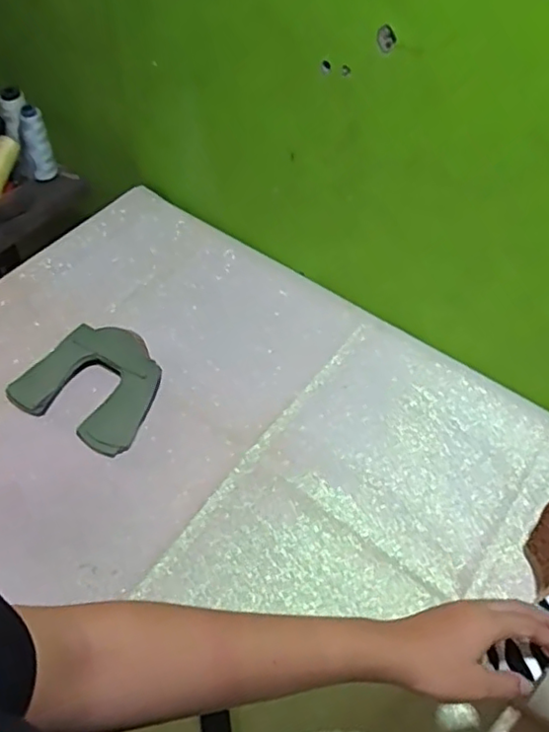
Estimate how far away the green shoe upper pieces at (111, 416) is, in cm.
75.1
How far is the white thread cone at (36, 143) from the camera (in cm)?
96.9
